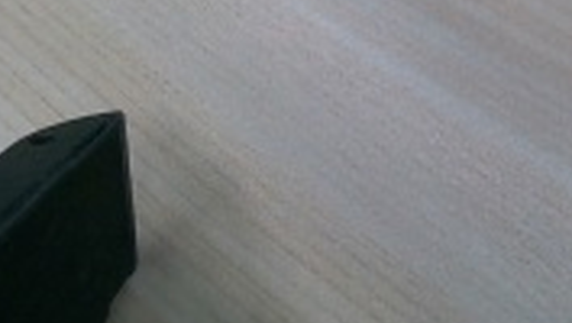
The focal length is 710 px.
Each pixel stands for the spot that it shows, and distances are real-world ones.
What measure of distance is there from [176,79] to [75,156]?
0.138 ft

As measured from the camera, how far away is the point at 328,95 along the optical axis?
110 mm

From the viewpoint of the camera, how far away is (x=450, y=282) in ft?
0.319

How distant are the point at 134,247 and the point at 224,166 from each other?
17 millimetres

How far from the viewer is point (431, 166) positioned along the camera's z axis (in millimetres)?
104

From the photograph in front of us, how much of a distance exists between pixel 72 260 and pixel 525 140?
0.213 ft

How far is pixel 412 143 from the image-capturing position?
0.106 metres

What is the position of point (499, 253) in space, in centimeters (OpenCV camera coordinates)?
(3.0, 1.3, 9.8)

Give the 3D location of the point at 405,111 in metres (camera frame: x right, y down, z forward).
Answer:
(0.019, -0.008, 0.108)

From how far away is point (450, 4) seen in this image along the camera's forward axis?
0.374 feet

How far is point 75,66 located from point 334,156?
0.045 metres

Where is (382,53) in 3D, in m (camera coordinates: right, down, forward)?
(0.016, -0.018, 0.112)

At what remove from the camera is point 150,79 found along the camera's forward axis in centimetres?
11.6

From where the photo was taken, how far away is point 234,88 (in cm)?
11.3

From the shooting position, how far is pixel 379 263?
0.327ft

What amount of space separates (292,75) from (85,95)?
3.3cm

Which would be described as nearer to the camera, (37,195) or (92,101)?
(37,195)

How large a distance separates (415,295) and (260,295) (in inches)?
0.84

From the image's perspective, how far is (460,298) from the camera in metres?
0.096
